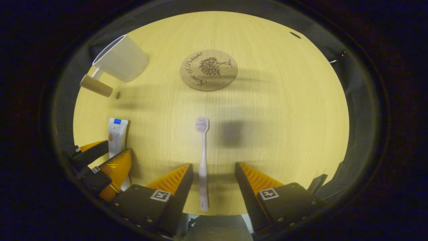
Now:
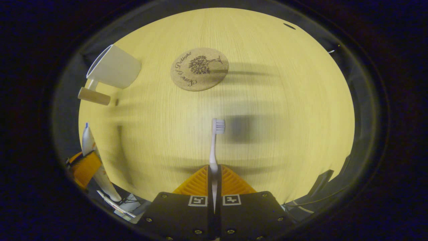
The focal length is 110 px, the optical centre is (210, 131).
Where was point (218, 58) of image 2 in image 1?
[229, 61]
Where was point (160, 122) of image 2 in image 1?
[164, 119]
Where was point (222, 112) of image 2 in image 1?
[229, 114]
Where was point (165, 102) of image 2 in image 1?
[171, 99]
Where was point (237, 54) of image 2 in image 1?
[246, 60]
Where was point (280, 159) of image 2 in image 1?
[279, 162]
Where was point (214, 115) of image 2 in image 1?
[221, 116]
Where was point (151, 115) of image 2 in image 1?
[155, 112]
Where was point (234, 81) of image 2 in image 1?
[242, 85]
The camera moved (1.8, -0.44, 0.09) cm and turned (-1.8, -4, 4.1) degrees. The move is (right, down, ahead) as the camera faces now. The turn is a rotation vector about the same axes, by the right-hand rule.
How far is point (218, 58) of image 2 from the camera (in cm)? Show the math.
Match in image 1: (229, 61)
Lens distortion: too large to triangulate
Estimated depth ≈ 14.1 cm
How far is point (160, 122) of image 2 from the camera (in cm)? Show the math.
Match in image 1: (164, 119)
Lens distortion: too large to triangulate
Estimated depth ≈ 15.5 cm
